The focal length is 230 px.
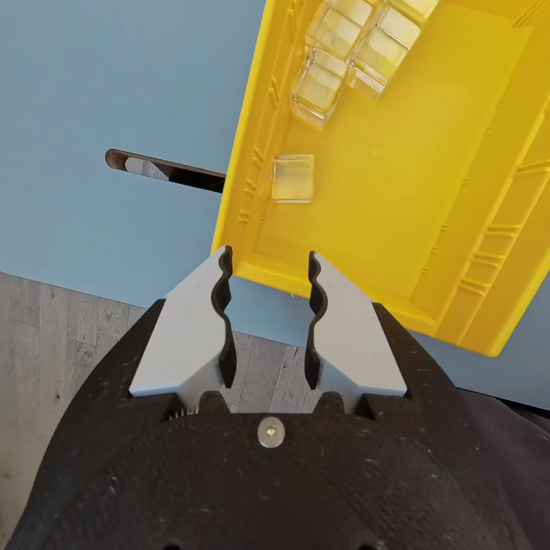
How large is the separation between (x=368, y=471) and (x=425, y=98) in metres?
0.297

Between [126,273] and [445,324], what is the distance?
349mm

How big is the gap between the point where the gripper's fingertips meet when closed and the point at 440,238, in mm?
195

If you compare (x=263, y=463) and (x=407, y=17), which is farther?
(x=407, y=17)

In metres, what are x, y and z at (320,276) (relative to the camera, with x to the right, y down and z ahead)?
(0.021, 0.000, 0.109)

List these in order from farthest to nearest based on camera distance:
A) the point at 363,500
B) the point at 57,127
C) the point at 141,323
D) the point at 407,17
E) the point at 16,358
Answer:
the point at 16,358
the point at 57,127
the point at 407,17
the point at 141,323
the point at 363,500

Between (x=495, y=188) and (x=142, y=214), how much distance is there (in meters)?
0.349

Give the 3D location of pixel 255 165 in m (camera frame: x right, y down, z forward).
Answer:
(-0.016, -0.087, 0.184)

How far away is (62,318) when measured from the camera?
50.00 inches

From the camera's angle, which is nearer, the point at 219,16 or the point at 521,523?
the point at 521,523

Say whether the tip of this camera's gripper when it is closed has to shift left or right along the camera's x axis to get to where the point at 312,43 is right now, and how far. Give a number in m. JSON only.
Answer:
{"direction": "right", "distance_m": 0.030}

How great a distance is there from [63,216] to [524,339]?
1.822 ft

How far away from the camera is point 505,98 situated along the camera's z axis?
0.693 feet

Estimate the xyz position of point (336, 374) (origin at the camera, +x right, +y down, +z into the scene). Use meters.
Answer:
(0.018, 0.029, 0.067)

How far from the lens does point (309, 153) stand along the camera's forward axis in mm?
236

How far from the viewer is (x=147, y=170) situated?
269mm

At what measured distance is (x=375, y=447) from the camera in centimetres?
4.8

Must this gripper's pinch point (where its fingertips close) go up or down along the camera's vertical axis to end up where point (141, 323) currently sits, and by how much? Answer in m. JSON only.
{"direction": "down", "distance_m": 0.032}

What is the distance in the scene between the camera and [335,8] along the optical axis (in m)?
0.180

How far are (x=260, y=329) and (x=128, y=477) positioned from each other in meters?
0.245

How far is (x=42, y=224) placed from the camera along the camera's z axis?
283 millimetres

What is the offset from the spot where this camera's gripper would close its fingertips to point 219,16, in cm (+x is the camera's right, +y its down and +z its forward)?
(-5.3, -23.4, 6.9)

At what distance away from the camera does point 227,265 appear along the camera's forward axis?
116mm

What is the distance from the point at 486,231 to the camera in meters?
0.192

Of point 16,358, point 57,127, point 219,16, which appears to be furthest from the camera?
point 16,358

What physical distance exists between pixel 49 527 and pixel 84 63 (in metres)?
0.368

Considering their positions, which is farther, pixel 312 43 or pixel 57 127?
pixel 57 127
